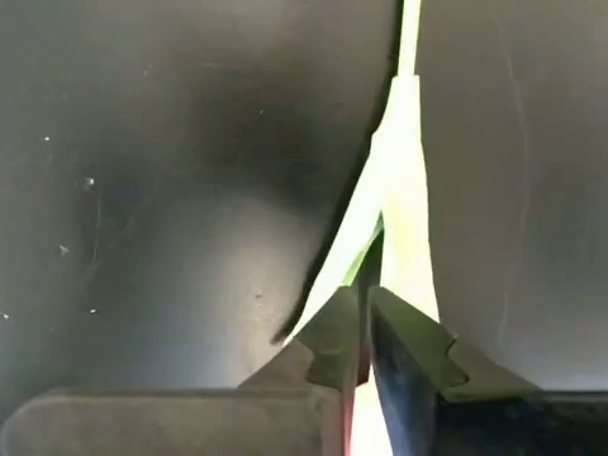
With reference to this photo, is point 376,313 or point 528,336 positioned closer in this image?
point 376,313

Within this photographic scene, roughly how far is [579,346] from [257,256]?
0.15 metres

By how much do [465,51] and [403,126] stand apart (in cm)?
2.8

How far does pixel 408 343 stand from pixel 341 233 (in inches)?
2.48

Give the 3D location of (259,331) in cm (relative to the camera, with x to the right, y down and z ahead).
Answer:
(-1.5, 3.6, 14.2)

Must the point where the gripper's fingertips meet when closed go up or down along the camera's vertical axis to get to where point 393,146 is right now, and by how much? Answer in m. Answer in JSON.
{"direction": "up", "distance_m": 0.045}

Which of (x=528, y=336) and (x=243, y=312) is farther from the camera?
(x=528, y=336)

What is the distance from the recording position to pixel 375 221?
0.428 feet

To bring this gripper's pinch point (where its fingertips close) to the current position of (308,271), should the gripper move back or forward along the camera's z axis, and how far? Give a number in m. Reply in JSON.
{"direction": "forward", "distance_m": 0.028}

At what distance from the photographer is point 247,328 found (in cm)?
14.1

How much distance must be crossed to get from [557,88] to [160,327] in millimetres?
150

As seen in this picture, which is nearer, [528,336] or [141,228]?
[141,228]

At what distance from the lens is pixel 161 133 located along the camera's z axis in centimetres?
11.4

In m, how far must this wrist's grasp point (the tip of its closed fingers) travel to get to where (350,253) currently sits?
0.03

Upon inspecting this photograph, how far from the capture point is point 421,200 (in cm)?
13.1

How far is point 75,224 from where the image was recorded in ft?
0.39

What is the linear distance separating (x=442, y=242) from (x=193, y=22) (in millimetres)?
102

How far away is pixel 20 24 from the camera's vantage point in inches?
3.96

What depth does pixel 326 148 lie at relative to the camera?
0.403ft

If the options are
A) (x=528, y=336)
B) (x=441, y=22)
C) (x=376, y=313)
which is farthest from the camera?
(x=528, y=336)

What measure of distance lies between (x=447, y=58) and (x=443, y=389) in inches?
3.87

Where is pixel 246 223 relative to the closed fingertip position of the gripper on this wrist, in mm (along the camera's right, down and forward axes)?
(-34, -21, 19)

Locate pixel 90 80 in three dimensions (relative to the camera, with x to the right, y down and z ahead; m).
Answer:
(-0.054, -0.038, 0.107)

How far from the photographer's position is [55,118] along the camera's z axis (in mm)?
109

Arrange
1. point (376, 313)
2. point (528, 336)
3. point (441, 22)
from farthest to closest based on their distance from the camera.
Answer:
point (528, 336) > point (441, 22) > point (376, 313)

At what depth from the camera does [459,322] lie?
0.510ft

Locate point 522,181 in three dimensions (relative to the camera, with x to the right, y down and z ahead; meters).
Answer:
(0.076, -0.016, 0.137)
